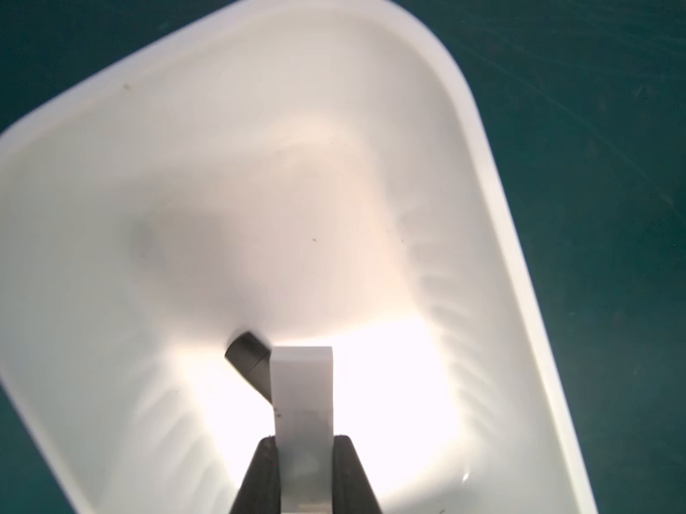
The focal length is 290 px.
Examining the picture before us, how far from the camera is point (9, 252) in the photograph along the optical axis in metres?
0.081

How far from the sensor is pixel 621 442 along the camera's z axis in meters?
0.181

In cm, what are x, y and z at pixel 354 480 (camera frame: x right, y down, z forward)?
(0.3, 5.2, 6.9)

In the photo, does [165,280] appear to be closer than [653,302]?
Yes

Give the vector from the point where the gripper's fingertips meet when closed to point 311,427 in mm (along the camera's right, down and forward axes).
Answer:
(1, -7, -11)

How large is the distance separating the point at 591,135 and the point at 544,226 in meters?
0.045

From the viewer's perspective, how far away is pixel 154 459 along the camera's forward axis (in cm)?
11.9

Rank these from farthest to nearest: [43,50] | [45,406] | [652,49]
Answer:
[652,49] → [43,50] → [45,406]

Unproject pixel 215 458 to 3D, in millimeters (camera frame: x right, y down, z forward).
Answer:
(-72, 107, 152)

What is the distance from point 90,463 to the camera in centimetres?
9.2

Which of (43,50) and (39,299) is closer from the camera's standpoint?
(39,299)

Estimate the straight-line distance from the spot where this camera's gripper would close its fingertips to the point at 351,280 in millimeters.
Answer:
72

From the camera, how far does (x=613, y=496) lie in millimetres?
185

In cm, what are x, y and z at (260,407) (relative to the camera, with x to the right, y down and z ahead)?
(-4.7, 7.9, 15.4)

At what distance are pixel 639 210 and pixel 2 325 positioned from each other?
275mm

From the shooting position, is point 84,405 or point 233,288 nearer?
point 84,405

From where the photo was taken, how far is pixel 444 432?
0.544 ft

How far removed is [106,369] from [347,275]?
4.54 inches

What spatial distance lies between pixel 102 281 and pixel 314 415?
0.367ft

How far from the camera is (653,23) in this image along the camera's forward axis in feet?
0.504

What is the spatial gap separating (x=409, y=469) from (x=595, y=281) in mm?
140

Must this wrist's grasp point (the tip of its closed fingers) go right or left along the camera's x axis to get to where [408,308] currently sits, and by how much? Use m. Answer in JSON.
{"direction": "right", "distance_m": 0.043}

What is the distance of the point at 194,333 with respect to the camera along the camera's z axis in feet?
0.476

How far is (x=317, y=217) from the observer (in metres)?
0.143

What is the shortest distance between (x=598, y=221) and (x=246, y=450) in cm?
22.2

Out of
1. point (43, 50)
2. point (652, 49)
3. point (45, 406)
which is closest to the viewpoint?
point (45, 406)

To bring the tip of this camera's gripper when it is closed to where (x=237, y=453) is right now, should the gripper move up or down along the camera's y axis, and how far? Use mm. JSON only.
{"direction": "down", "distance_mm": 52}
